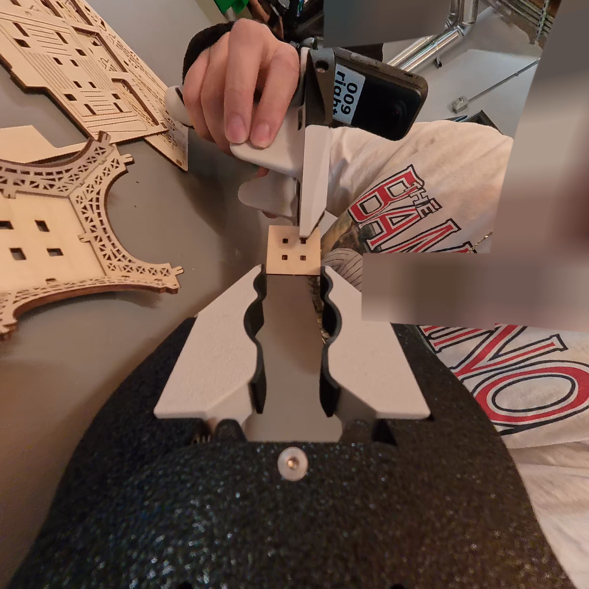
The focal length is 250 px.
The camera is separated from the spot at pixel (465, 343) by 24.4 cm.
As for the grey table at (197, 207) and the small square wooden plate at (293, 252), the farther away is the grey table.
The picture puts the cut-out parts sheet at (80, 70) at a depth of 14.1 cm.
The range from the camera to the spot at pixel (95, 63) is 15.3 cm.
Given the spot at pixel (377, 83) and the spot at pixel (370, 218), the farther one from the lens is the spot at pixel (370, 218).
The range from the camera to the spot at pixel (513, 42) is 311.1 cm.
